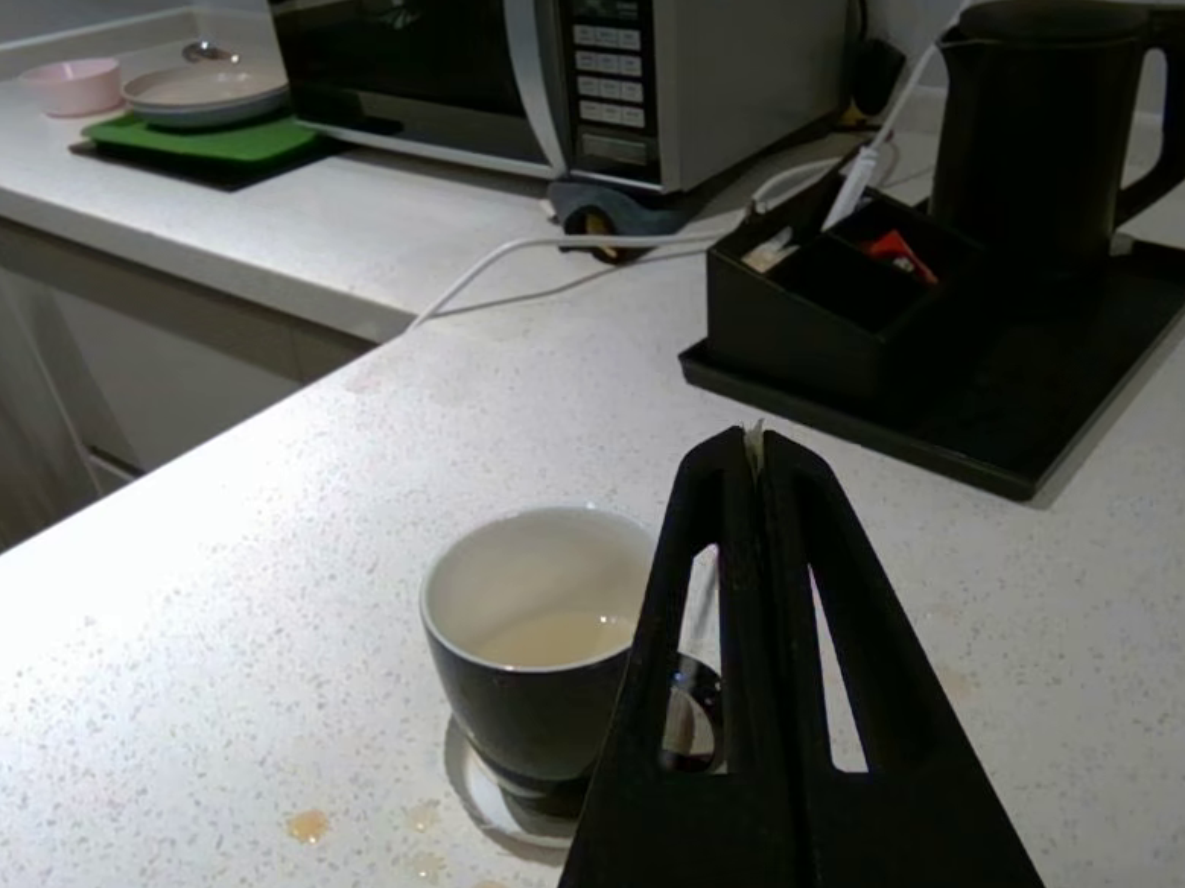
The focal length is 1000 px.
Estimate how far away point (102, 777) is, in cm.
41.2
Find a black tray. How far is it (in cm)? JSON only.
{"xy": [994, 431], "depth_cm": 58.1}
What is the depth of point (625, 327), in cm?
71.2
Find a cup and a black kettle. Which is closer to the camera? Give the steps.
Cup: pixel (534, 586), depth ≈ 38.0 cm
Black kettle: pixel (1041, 53), depth ≈ 60.2 cm
Comparison: 38.0 < 60.2
Closer to the camera: cup
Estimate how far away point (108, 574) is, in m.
0.515
